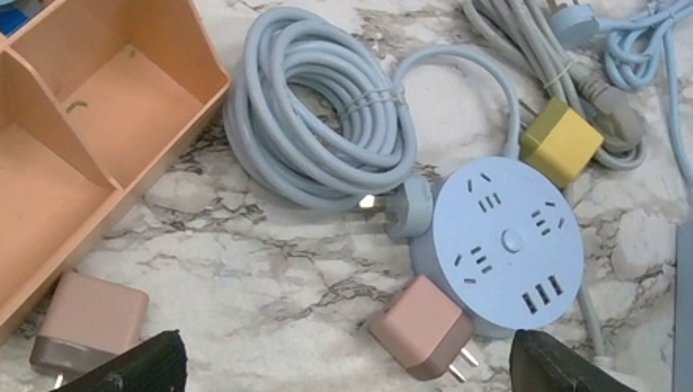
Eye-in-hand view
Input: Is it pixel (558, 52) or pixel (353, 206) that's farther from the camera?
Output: Pixel (558, 52).
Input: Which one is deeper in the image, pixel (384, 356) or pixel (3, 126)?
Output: Pixel (384, 356).
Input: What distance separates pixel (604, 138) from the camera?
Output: 46.1 cm.
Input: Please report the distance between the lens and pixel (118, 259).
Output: 34.3 cm.
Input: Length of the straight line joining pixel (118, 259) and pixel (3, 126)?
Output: 7.9 cm.
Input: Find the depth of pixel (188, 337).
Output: 34.2 cm.
